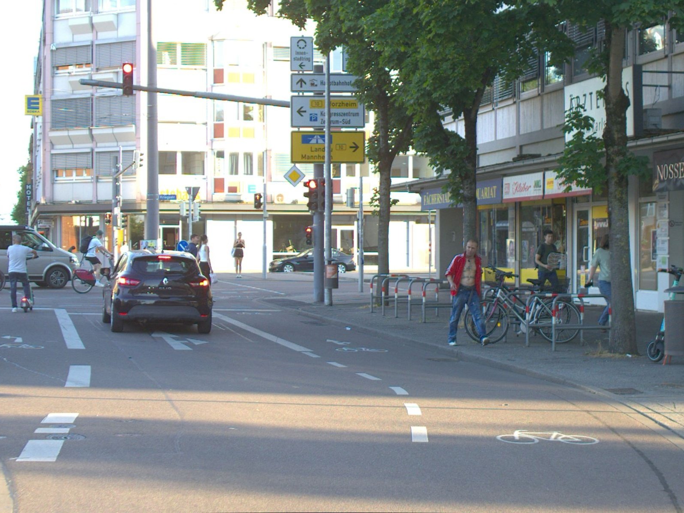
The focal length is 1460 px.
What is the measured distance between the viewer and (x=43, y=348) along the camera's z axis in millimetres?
20769

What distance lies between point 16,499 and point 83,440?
2.48m

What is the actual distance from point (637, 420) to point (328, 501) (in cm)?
521

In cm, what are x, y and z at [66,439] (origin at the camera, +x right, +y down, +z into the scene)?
(-203, 134, 1080)

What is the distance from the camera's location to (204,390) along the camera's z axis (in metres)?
15.0

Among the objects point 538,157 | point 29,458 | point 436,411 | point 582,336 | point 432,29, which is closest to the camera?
point 29,458

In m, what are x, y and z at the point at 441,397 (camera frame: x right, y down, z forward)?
(1.00, 1.41, 14.73)

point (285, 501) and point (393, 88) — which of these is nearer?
point (285, 501)

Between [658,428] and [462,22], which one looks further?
[462,22]

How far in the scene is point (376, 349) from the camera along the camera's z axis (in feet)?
73.8

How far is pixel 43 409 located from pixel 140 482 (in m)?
4.32

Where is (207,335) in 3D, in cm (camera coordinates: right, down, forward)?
(-223, 131, 2428)

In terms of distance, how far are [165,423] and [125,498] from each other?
3398mm

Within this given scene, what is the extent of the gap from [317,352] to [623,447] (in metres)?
10.7

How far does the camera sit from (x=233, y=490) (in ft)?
28.2

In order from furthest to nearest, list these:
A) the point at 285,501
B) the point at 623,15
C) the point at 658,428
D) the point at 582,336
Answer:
the point at 582,336 → the point at 623,15 → the point at 658,428 → the point at 285,501

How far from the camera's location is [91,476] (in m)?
9.01

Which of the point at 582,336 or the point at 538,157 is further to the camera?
the point at 538,157

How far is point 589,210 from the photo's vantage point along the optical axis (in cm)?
3325

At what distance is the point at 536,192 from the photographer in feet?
104

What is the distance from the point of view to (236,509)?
806cm

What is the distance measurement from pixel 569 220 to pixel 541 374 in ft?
58.9

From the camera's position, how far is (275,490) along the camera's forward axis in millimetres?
8643
